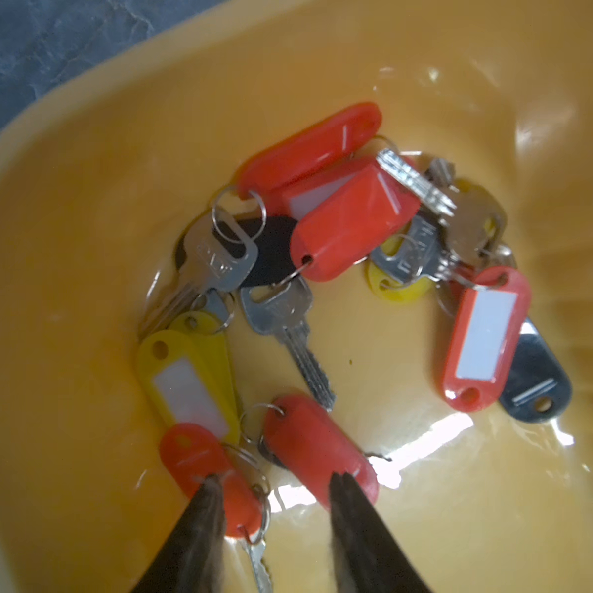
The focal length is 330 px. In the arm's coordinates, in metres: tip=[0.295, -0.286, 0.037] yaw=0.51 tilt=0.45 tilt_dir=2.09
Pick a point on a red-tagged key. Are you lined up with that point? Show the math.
Red-tagged key: pixel (307, 439)
Where the gripper would land: (277, 450)
Gap right in the image ≈ 0.011 m
Gap up in the image ≈ 0.004 m
Image right, in the arm's axes = (cos(yaw), sin(yaw)) = (cos(0.51), sin(0.51)) = (0.873, 0.488)
Image up, in the arm's axes = (-sin(yaw), cos(yaw)) = (-0.488, 0.873)
Move = gap right × image right + gap up × image up = 0.011 × (0.873, 0.488) + 0.004 × (-0.488, 0.873) = (0.008, 0.009) m
New position = tip + move = (0.295, -0.286) + (0.008, 0.009) = (0.303, -0.277) m
Length of the move = √(0.008² + 0.009²) = 0.012 m
Lined up (within 0.02 m)? 0.012 < 0.02, so yes
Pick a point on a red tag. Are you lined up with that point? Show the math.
Red tag: pixel (195, 458)
Where the gripper would land: (277, 450)
Gap right in the image ≈ -0.028 m
Gap up in the image ≈ -0.001 m
Image right, in the arm's axes = (cos(yaw), sin(yaw)) = (cos(0.51), sin(0.51)) = (0.873, 0.488)
Image up, in the arm's axes = (-sin(yaw), cos(yaw)) = (-0.488, 0.873)
Move = gap right × image right + gap up × image up = -0.028 × (0.873, 0.488) + (-0.001) × (-0.488, 0.873) = (-0.024, -0.015) m
New position = tip + move = (0.295, -0.286) + (-0.024, -0.015) = (0.271, -0.301) m
Length of the move = √((-0.024)² + (-0.015)²) = 0.028 m
Lined up (within 0.02 m)? 0.028 ≥ 0.02, so no
